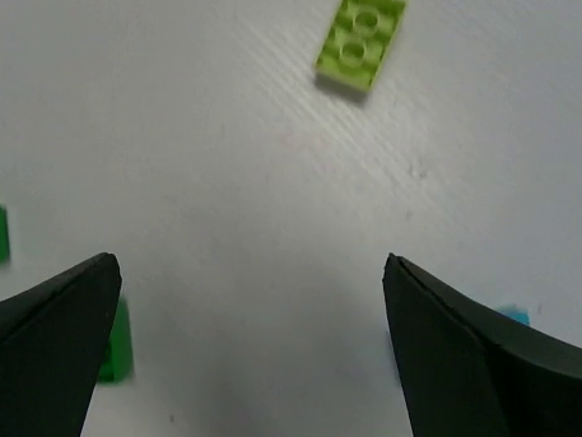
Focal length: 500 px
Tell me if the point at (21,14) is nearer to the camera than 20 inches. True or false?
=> true
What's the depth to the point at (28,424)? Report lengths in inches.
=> about 3.7 inches
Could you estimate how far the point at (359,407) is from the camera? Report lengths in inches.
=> about 10.6 inches
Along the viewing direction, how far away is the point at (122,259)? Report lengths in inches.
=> about 10.8 inches
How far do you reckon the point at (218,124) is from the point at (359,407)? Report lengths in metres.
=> about 0.169 metres
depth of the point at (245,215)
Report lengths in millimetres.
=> about 269 millimetres
